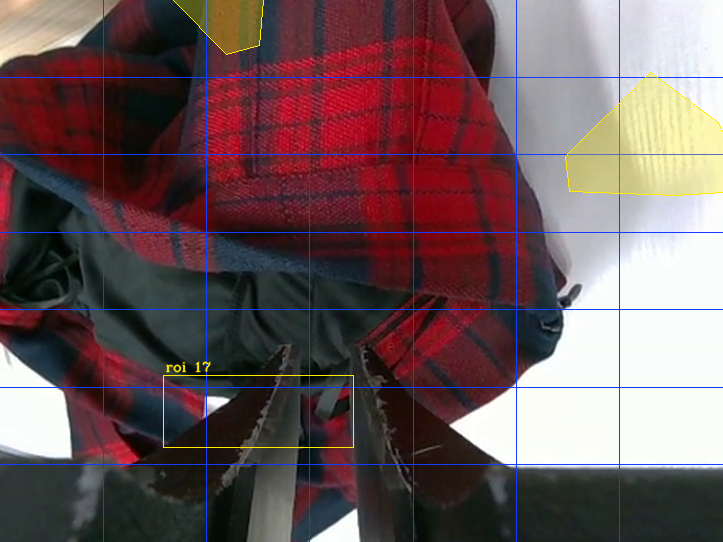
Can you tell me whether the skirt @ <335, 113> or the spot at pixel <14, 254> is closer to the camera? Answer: The skirt @ <335, 113>
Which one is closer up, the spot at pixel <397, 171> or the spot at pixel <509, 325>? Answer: The spot at pixel <397, 171>
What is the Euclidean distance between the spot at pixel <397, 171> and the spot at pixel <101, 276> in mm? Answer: 196 mm
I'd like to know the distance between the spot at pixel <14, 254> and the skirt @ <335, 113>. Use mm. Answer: 239 mm
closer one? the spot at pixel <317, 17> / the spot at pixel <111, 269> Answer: The spot at pixel <317, 17>
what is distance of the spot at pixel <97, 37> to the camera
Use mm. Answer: 310 mm
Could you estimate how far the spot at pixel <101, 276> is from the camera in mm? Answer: 306 mm
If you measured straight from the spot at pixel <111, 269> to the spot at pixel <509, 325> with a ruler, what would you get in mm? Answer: 190 mm
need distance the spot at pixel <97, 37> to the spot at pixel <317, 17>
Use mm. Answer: 188 mm
